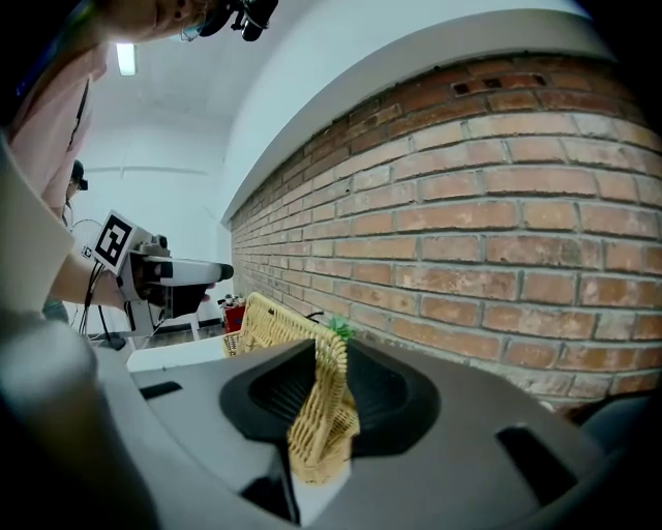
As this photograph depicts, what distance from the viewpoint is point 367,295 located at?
382 mm

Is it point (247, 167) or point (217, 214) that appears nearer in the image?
point (247, 167)

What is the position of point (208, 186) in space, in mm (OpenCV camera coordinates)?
(-1606, -998, 1603)

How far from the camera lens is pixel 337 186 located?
0.438m

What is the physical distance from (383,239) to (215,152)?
8.544 ft

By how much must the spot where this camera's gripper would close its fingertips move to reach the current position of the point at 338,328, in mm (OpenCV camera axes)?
(24, 103, 250)

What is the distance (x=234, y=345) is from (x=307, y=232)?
16.32 inches

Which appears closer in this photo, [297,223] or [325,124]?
[325,124]

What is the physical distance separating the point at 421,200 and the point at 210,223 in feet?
7.314

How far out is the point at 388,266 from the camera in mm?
338

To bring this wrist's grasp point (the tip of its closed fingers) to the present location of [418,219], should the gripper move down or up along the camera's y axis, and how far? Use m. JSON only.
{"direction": "up", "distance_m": 0.140}

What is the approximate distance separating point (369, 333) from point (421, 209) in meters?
0.317

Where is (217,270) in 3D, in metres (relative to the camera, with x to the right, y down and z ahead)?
(-0.137, 0.009, 0.163)

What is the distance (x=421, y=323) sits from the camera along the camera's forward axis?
0.285m

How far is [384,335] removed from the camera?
0.350 meters

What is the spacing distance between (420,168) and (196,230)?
2255 mm

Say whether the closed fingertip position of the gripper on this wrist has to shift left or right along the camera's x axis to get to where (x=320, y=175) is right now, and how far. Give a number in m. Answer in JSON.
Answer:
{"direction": "left", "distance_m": 0.033}

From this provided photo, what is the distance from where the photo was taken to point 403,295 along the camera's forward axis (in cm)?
31.4

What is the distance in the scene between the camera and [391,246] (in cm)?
33.1

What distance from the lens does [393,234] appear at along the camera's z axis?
329 mm

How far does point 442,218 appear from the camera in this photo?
0.822 ft

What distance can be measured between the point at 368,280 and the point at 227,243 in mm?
2037

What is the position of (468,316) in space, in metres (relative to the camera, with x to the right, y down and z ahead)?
(0.245, 0.095, 0.221)

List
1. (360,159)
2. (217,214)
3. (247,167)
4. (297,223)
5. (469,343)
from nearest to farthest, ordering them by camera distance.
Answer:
(469,343)
(360,159)
(297,223)
(247,167)
(217,214)

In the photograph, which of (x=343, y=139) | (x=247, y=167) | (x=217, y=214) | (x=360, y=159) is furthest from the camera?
(x=217, y=214)

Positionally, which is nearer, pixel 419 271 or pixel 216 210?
pixel 419 271

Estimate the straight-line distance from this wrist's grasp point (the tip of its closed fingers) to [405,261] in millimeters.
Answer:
266
